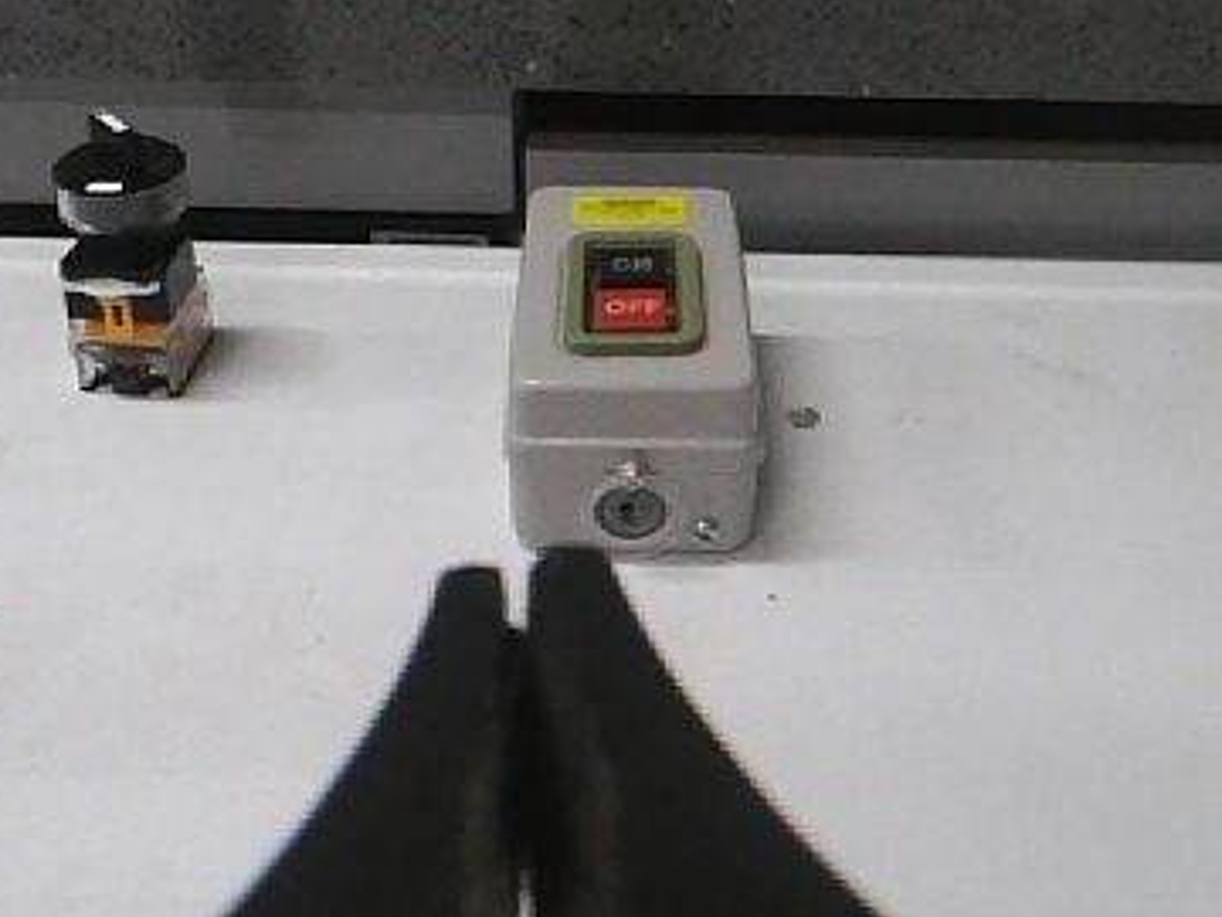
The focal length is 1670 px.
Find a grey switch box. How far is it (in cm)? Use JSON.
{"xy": [636, 378], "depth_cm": 37.9}
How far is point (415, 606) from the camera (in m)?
0.388
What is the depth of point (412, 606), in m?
0.388
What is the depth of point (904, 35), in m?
0.485
